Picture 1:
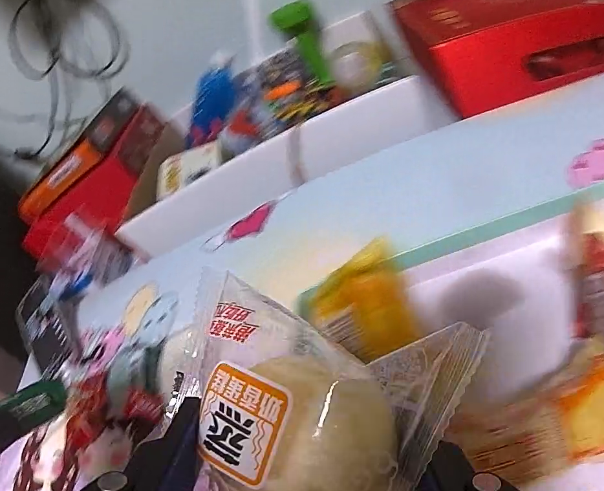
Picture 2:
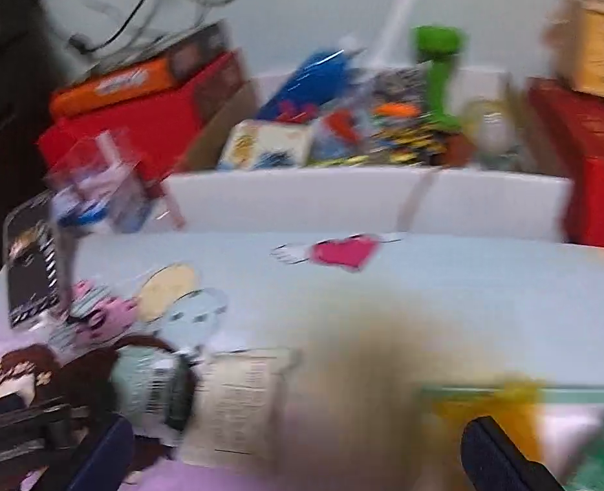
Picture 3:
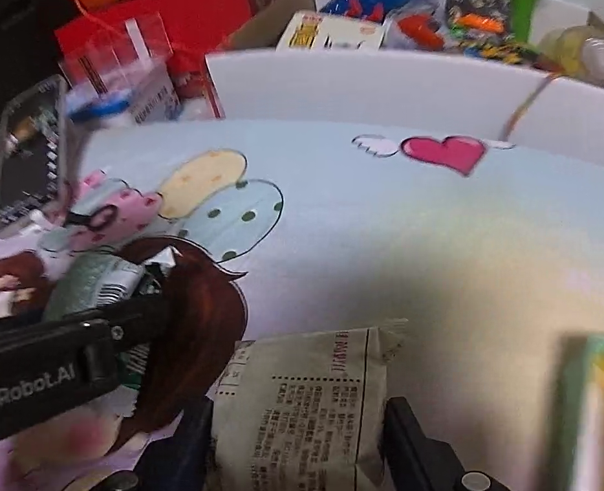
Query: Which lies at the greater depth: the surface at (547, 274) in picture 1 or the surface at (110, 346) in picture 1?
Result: The surface at (110, 346) in picture 1.
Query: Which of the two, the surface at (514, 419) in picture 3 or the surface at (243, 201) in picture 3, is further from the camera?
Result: The surface at (243, 201) in picture 3.
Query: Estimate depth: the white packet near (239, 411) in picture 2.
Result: 22.9 cm.
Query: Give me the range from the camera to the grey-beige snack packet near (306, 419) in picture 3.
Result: 9.9 cm.
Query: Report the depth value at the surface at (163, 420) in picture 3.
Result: 15.6 cm.
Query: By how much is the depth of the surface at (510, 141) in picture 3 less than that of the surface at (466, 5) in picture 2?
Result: 20.2 cm.
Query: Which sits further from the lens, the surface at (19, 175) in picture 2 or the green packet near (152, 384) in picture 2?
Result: The surface at (19, 175) in picture 2.
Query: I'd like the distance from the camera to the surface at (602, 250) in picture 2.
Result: 29.6 cm.
